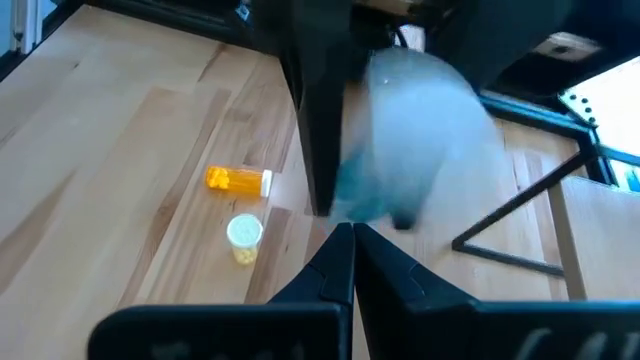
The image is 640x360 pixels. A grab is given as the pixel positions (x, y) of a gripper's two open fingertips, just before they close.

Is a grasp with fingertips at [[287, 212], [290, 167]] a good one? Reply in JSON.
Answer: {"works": false, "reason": "misses"}

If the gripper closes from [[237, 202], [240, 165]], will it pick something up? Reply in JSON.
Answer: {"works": true}

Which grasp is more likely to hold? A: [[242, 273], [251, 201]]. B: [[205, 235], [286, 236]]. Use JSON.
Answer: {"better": "B", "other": "blocked"}

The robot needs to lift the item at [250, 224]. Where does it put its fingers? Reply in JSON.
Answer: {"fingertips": [[209, 237], [281, 234]]}

